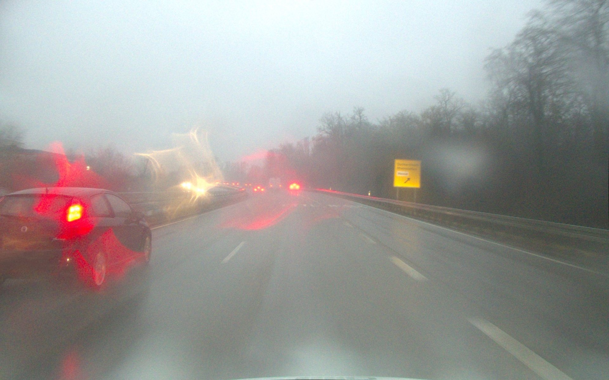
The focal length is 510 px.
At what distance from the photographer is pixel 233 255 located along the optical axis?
1181cm

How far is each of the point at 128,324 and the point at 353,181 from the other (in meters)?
38.7

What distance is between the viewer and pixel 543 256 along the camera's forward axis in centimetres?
1244

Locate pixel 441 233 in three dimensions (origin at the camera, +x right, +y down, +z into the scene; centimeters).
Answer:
(1109, 375, 4303)

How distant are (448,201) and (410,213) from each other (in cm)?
331

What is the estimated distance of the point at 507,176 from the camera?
2751 cm

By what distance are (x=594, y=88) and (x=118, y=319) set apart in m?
39.0

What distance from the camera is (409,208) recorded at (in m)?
43.6

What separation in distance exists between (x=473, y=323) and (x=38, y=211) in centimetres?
522

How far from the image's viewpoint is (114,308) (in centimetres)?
646

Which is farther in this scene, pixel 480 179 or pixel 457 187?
pixel 457 187

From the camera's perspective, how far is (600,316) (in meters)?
6.59

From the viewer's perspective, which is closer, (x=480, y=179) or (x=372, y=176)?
(x=480, y=179)

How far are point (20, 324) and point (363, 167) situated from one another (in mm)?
39684

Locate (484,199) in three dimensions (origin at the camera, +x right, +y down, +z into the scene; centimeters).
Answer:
(1043, 72, 3060)

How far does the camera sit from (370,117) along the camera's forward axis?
43.8 m

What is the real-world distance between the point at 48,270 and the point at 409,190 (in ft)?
130

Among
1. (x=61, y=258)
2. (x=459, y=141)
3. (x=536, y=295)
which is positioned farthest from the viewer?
(x=459, y=141)

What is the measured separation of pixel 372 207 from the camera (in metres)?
44.0

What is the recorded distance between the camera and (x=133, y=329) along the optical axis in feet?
18.4

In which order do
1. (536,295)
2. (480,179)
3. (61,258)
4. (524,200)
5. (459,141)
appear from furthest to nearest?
(459,141) → (480,179) → (524,200) → (536,295) → (61,258)

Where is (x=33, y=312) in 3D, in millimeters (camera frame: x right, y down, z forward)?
(-3042, 1318, 5636)

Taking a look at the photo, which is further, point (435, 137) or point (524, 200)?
point (435, 137)
